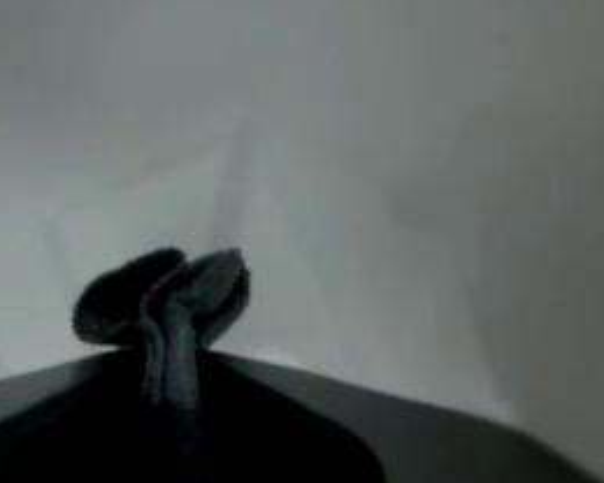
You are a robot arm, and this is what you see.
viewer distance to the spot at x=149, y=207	14 cm
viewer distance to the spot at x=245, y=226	14 cm
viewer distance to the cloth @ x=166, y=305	10 cm
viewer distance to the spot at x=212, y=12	13 cm
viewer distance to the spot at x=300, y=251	15 cm
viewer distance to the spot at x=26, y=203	12 cm
